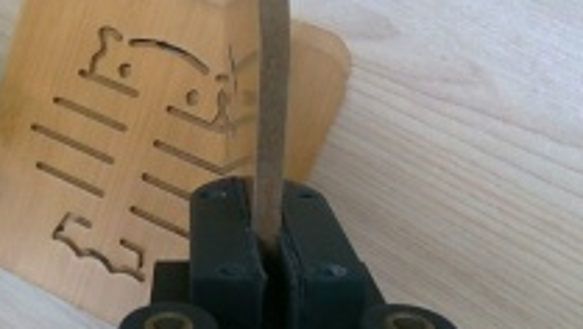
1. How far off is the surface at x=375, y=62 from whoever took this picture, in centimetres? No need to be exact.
24 centimetres, roughly.
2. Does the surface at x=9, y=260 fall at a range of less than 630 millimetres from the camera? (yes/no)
Yes
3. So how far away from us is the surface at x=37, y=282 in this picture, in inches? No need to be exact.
About 10 inches from the camera.
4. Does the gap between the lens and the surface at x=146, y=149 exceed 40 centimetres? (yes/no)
No
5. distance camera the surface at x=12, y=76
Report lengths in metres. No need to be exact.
I'd estimate 0.25 metres.
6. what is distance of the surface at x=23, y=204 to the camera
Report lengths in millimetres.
Close to 256 millimetres.
